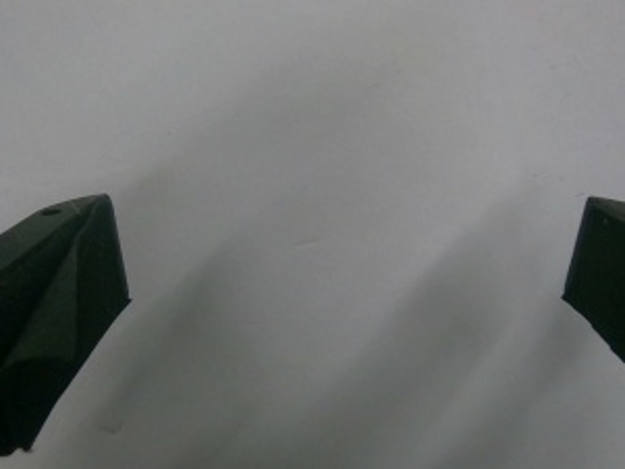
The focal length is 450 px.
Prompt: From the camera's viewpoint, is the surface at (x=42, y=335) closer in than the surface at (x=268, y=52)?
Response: Yep

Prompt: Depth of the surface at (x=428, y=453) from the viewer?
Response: About 10.3 cm

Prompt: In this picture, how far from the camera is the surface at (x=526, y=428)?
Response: About 10.5 cm

